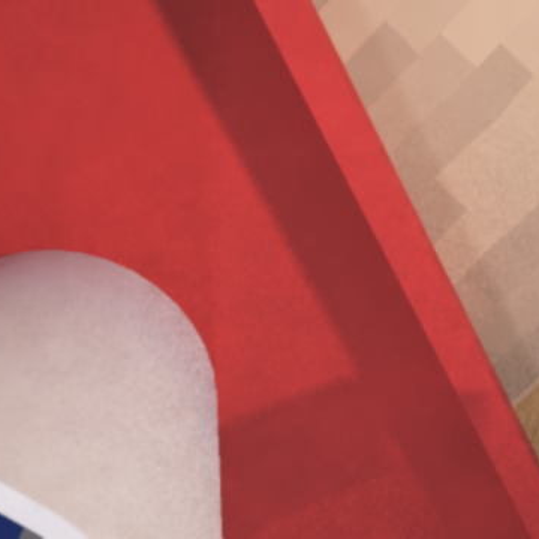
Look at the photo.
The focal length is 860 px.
In the tool frame, what's the up-or-down component of the offset to the cup near column 36, row 402 from the tool axis?
Options: up 0.02 m | down 0.02 m
Answer: up 0.02 m
How far is the tray near column 205, row 219 displaced sideways from the gripper fingers?
Options: right 0.02 m | left 0.02 m
Answer: left 0.02 m
how do i move the hand so it points straight at the spot at pixel column 217, row 186, left/right and up/down
Options: left 0.02 m, up 0.03 m | left 0.02 m, down 0.03 m
Answer: left 0.02 m, up 0.03 m
Lateral shift needed to align the end effector with the cup near column 36, row 402?
Options: left 0.03 m | right 0.03 m
Answer: left 0.03 m
Is the spot at pixel column 336, row 318 positioned less than 0.08 m from the arm's fingertips?
Options: Yes | No
Answer: Yes
From the fingertips, how far forward (along the gripper axis) is the tray near column 205, row 219?
Options: 0.03 m | 0.02 m | 0.04 m | 0.01 m
Answer: 0.04 m
In the robot's wrist image, does the tool tip move up or down to aim at the tray near column 205, row 219?
Options: down | up
Answer: up
